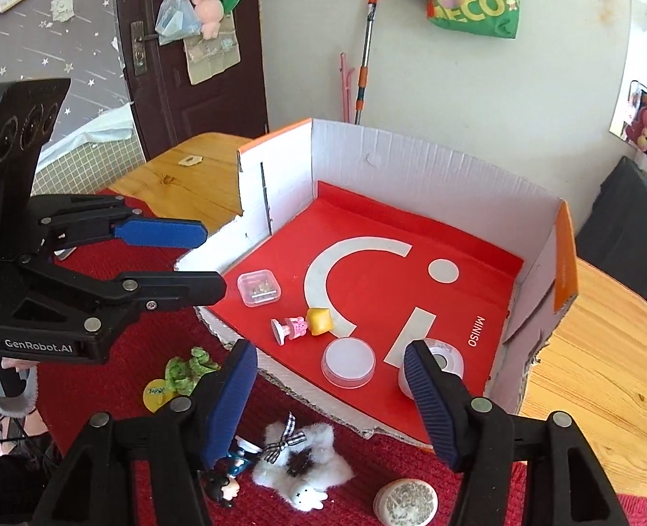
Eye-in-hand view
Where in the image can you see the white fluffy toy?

(302, 462)

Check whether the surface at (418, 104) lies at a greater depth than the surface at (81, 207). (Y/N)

Y.

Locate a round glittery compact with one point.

(406, 503)

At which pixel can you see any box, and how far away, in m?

(402, 165), 0.283 m

